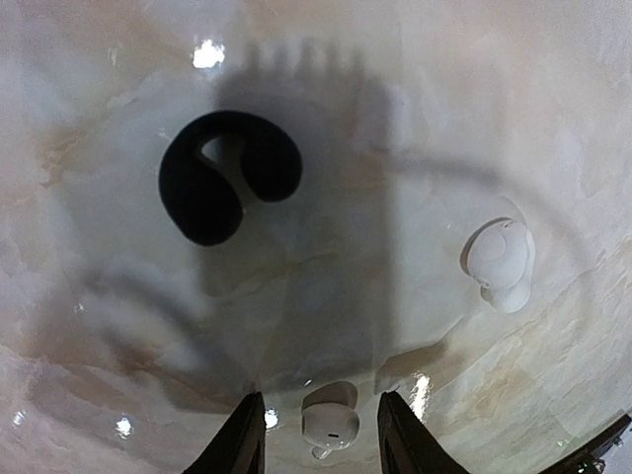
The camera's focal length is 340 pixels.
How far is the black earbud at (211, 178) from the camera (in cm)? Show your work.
Actual size ≈ 2.7 cm
Opposite edges: (165, 211), (282, 130)
Apparent size = sqrt((282 - 165)^2 + (211 - 130)^2) = 142 px
Depth = focal length * actual size / apparent size = 340 * 2.7 / 142 = 6.5 cm
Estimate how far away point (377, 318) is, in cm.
8.8
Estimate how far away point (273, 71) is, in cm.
6.1
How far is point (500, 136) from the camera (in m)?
0.07
